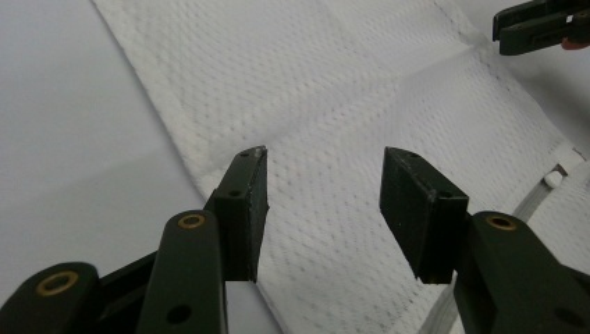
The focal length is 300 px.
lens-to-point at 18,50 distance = 13.5 centimeters
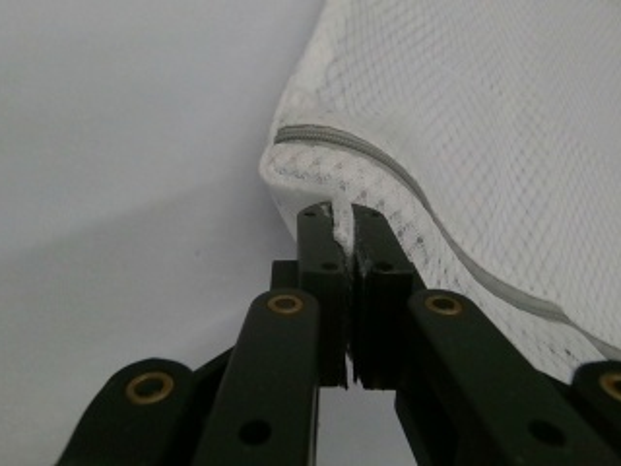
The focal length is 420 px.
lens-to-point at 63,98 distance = 13.7 centimeters
